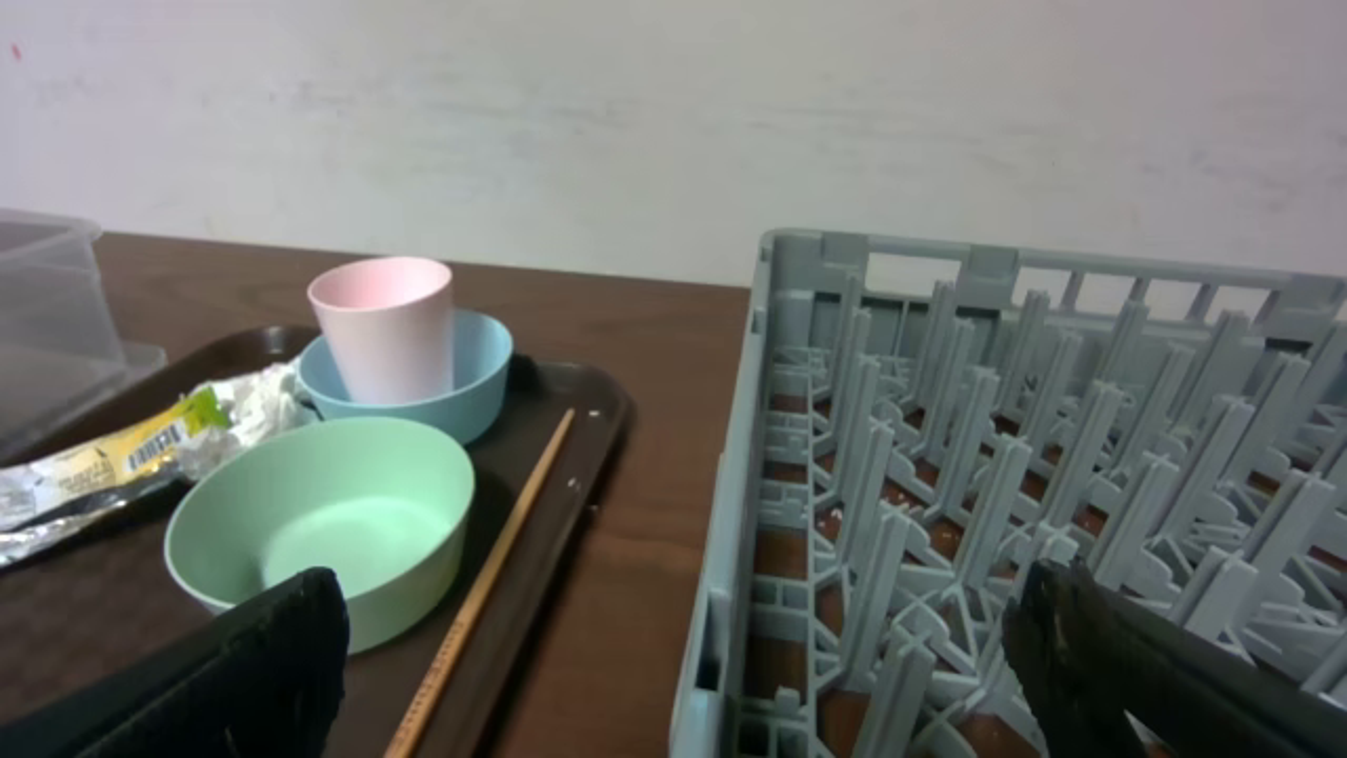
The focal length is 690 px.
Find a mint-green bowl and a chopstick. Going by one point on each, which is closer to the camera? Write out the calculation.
Mint-green bowl: at (344, 497), depth ~ 33.7 cm
Chopstick: at (424, 695), depth ~ 25.5 cm
Depths: 25.5 < 33.7
Answer: chopstick
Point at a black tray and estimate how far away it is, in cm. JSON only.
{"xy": [95, 609], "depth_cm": 29.0}
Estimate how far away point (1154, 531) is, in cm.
33.0
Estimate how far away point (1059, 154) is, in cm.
51.4
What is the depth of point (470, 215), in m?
0.62
